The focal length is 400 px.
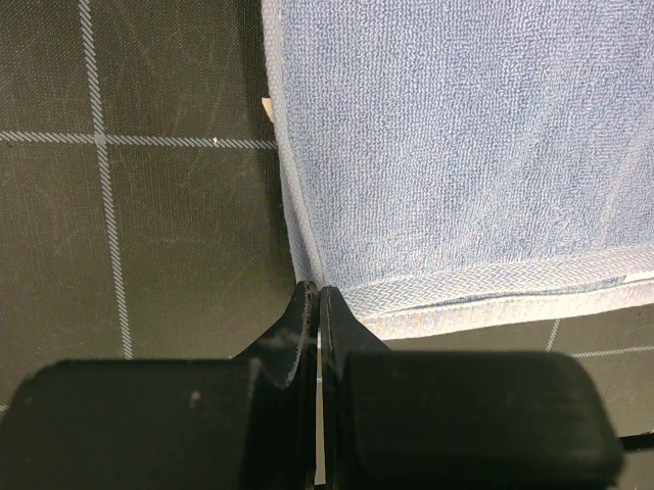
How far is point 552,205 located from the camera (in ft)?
0.571

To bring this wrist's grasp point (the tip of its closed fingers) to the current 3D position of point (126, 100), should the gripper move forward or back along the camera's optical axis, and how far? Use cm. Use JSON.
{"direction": "back", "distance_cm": 1.9}

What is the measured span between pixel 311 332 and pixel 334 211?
2.66 inches

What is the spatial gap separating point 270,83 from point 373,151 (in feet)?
0.147

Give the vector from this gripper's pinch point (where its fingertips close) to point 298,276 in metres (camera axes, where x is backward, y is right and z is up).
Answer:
(-0.014, -0.008, 0.006)

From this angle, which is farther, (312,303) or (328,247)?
(328,247)

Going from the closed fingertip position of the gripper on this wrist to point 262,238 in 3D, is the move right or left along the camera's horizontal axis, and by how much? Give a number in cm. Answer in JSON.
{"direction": "left", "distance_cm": 2.3}

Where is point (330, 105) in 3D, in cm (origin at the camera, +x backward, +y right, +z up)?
(-14.2, 0.1, 5.0)

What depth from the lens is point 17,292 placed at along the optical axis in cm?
14.6

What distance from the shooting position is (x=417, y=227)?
16.5 centimetres

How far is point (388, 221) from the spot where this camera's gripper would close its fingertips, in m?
0.042

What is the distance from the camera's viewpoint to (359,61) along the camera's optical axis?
0.138 m

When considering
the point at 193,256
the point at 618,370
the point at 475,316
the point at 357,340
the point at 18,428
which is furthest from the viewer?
the point at 618,370

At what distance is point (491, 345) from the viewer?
0.207 metres

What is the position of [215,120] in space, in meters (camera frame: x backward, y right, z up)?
(-0.139, -0.039, 0.044)

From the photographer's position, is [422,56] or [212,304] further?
[212,304]

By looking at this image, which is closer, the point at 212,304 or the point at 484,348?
the point at 212,304

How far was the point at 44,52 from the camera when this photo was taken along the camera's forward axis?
121 mm

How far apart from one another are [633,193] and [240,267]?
178 millimetres

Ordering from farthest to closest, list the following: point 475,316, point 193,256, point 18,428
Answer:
point 475,316 → point 193,256 → point 18,428

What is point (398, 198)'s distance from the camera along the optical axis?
0.523ft

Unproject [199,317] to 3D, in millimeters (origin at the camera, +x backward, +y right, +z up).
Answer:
(-166, -53, -29)

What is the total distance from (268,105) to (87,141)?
0.202 ft

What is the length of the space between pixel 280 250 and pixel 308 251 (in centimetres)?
1.2

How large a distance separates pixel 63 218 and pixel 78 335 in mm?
48

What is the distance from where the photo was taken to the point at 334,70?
13.7cm

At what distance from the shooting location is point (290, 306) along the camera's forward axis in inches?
4.69
